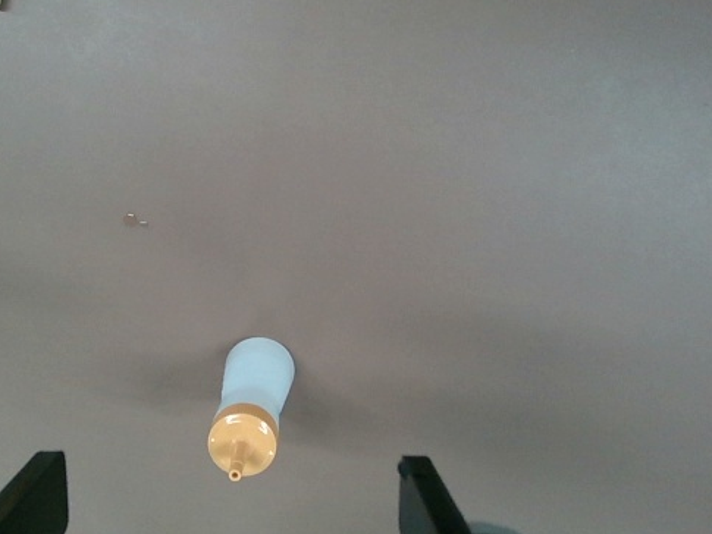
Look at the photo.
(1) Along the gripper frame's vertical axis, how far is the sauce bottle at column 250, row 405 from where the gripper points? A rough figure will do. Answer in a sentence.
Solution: Shift 9 cm down.
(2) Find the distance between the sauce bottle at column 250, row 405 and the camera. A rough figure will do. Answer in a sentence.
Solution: It's about 45 cm away.
